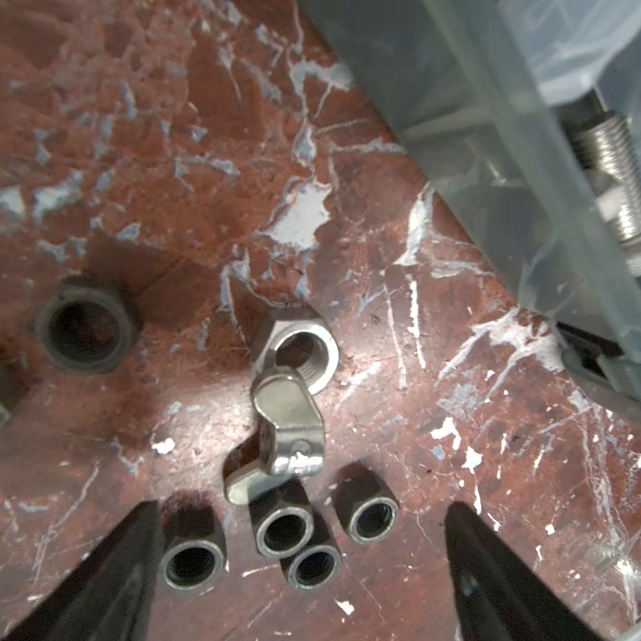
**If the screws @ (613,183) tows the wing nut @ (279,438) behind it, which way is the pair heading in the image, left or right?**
right

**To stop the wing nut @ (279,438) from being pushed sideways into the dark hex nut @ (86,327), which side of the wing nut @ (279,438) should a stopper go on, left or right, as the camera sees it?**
left

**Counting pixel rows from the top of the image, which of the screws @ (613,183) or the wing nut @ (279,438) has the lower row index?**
the screws

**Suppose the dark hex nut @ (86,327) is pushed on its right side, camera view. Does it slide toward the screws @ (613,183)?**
no

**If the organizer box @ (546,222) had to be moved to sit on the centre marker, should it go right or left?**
left

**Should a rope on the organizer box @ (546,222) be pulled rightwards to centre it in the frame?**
no

